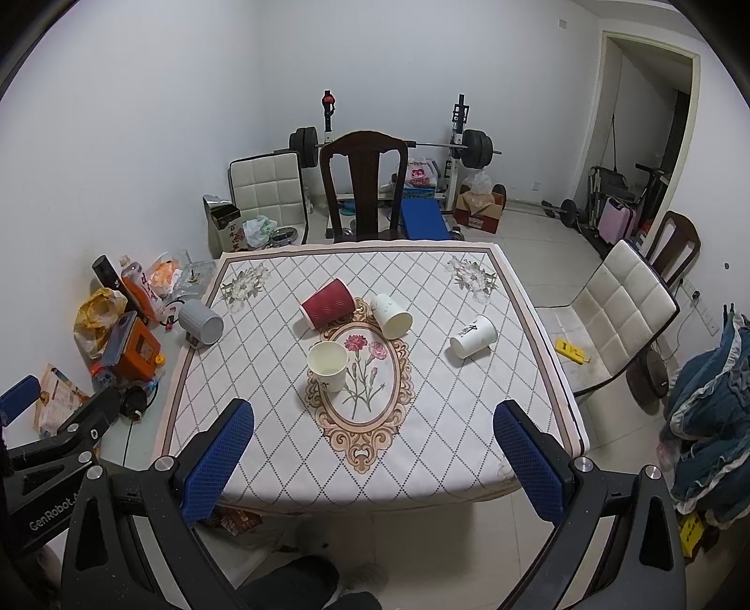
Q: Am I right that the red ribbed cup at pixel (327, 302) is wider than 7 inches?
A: no
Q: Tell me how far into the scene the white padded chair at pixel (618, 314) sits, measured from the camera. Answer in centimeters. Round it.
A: 82 centimeters
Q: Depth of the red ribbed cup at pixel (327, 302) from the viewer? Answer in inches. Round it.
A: 24 inches
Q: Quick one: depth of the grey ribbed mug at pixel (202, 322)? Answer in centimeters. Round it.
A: 57 centimeters
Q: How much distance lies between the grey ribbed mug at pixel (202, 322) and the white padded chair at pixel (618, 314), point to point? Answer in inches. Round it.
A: 54 inches
